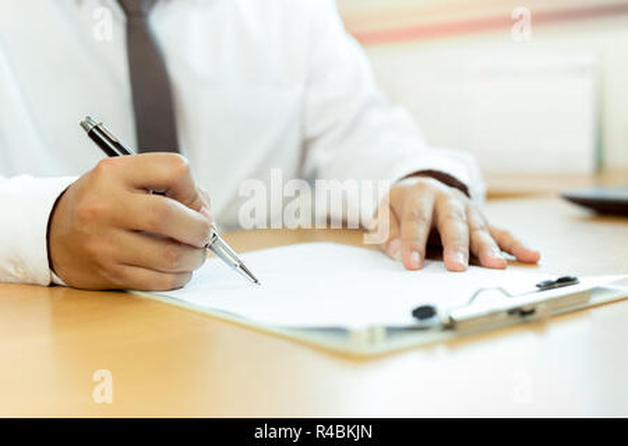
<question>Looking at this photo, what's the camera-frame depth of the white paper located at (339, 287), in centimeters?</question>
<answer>70.6 cm</answer>
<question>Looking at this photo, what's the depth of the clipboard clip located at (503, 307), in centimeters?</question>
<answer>63.9 cm</answer>
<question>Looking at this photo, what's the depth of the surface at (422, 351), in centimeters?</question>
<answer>59.6 cm</answer>
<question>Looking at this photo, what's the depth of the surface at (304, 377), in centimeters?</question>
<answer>56.6 cm</answer>
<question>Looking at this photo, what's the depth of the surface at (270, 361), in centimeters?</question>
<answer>58.7 cm</answer>
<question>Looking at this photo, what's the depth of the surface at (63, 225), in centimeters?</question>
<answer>75.7 cm</answer>
